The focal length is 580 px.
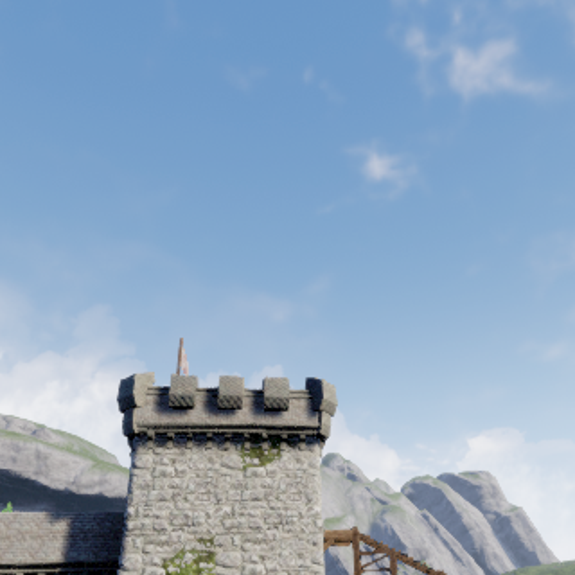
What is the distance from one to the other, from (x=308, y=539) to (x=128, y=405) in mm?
11812

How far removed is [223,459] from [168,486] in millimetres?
3099

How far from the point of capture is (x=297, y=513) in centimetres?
2861

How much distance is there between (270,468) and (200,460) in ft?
12.1

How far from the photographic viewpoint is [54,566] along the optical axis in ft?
93.5

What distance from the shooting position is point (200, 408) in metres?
31.0

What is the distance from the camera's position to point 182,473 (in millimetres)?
29343

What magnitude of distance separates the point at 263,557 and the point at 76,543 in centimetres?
985

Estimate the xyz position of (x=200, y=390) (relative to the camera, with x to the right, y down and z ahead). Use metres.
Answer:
(-4.72, 6.13, 31.75)

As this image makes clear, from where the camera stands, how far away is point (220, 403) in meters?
31.0

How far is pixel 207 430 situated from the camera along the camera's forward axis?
30.4m

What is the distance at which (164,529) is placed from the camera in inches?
1087

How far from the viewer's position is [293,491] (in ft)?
96.0

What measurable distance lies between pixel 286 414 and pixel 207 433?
4392 millimetres

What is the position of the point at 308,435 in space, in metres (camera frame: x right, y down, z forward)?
(1.21, 8.59, 31.06)

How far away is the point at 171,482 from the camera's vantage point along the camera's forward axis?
1143 inches

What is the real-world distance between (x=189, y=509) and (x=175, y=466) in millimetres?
2407

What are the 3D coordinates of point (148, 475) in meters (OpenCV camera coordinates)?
(-7.07, 10.00, 29.14)
